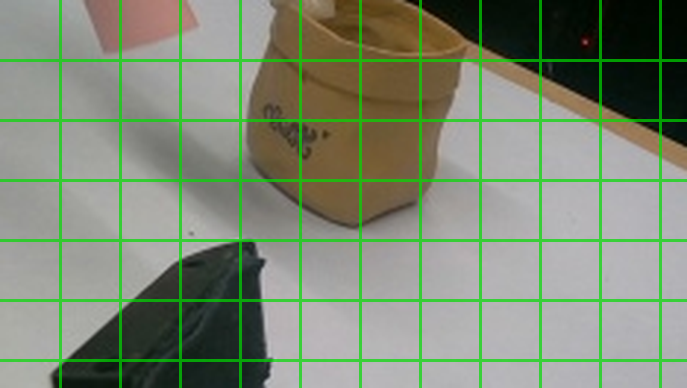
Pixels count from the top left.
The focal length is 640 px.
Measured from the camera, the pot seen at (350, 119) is 9.6in away.
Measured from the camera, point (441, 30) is 10.7in away.
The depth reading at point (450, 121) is 15.0in.
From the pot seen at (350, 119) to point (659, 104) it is 64.0in.
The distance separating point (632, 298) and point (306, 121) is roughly 6.0in.
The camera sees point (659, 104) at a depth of 63.7in.
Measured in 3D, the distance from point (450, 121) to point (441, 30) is 4.5in.
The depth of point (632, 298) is 10.0in.
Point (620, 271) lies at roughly 10.6in from the camera.
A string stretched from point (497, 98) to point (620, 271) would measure 7.3in.
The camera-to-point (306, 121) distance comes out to 10.0in.
